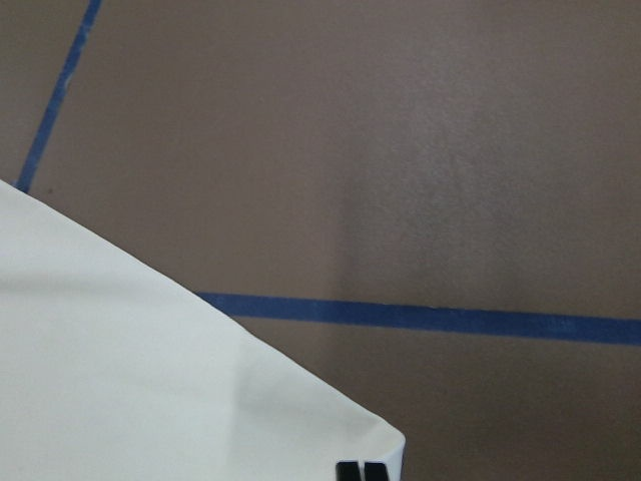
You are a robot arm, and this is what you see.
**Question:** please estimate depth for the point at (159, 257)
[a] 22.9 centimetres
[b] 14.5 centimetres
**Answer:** a

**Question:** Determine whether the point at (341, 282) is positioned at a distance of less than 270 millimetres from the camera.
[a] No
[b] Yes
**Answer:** b

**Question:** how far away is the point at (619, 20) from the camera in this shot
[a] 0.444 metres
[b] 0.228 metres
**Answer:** b

